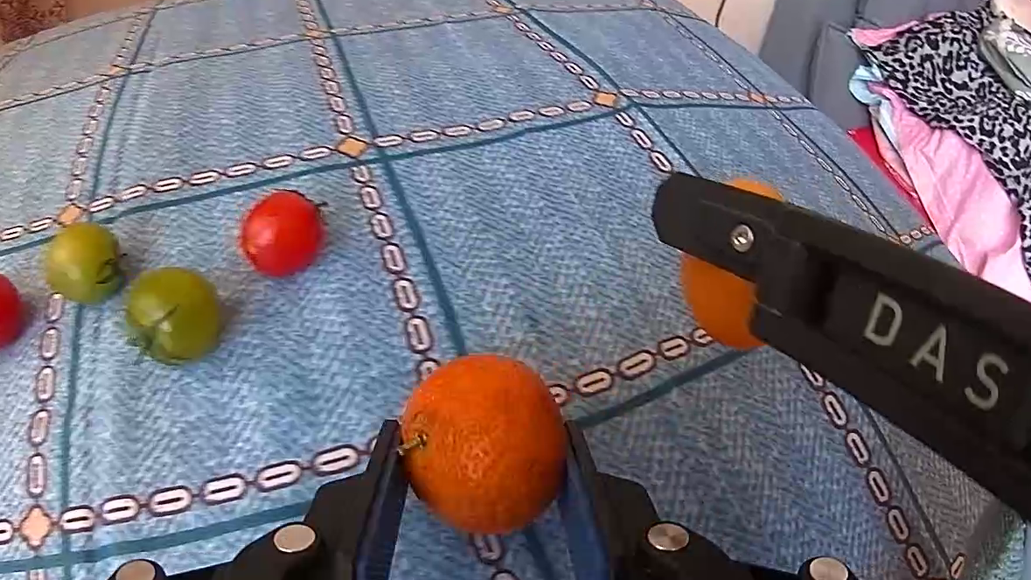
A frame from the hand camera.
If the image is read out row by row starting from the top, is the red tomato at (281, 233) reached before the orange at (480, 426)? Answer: yes
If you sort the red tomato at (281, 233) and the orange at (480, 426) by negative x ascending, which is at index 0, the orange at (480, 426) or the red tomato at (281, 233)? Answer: the orange
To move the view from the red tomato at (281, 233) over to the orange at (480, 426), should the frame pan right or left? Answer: right
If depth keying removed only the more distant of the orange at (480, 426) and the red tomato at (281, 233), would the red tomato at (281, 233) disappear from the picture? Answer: yes
